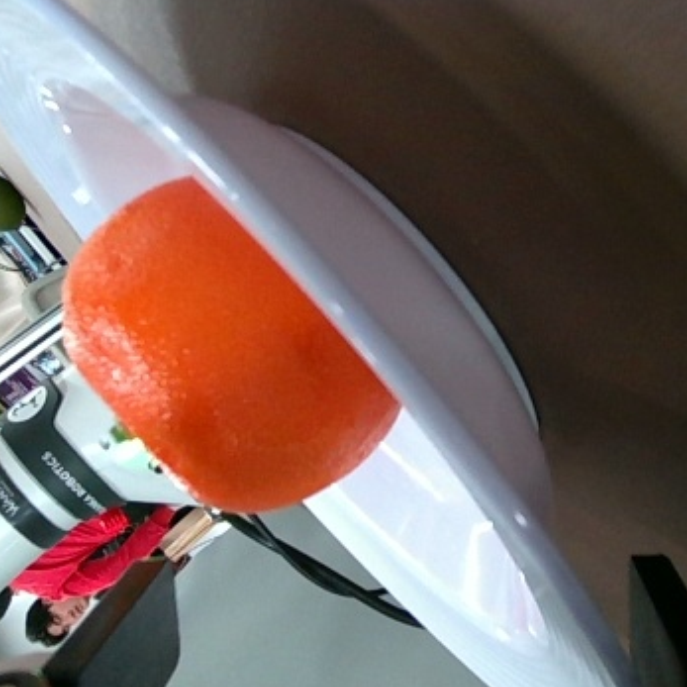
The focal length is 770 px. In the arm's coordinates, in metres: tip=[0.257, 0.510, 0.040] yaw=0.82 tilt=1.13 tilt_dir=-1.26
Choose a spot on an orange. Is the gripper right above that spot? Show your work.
Orange: at (193, 333)
Spot straight below the gripper: (529, 440)
Error right in the image: about -0.046 m
Error up in the image: about 0.052 m
Image right, in the arm's axes = (cos(yaw), sin(yaw)) = (cos(0.82), sin(0.82)) = (0.682, 0.731)
Image up, in the arm's axes = (-sin(yaw), cos(yaw)) = (-0.731, 0.682)
Move = error right * image right + error up * image up = -0.046 * (0.682, 0.731) + 0.052 * (-0.731, 0.682) = (-0.069, 0.002) m
Goal = tip + move = (0.257, 0.510) + (-0.069, 0.002) = (0.188, 0.512) m
Length of the move = sqrt((-0.069)^2 + 0.002^2) = 0.069 m
Lined up (within 0.02 m)? 0.069 >= 0.02, so no
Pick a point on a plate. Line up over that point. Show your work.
Plate: at (442, 513)
Spot straight below the gripper: (529, 440)
Error right in the image: about -0.011 m
Error up in the image: about -0.042 m
Image right, in the arm's axes = (cos(yaw), sin(yaw)) = (cos(0.82), sin(0.82)) = (0.682, 0.731)
Image up, in the arm's axes = (-sin(yaw), cos(yaw)) = (-0.731, 0.682)
Move = error right * image right + error up * image up = -0.011 * (0.682, 0.731) + (-0.042) * (-0.731, 0.682) = (0.023, -0.037) m
Goal = tip + move = (0.257, 0.510) + (0.023, -0.037) = (0.280, 0.473) m
Length of the move = sqrt(0.023^2 + (-0.037)^2) = 0.044 m
Lined up to begin with (within 0.02 m)? 0.044 >= 0.02, so no
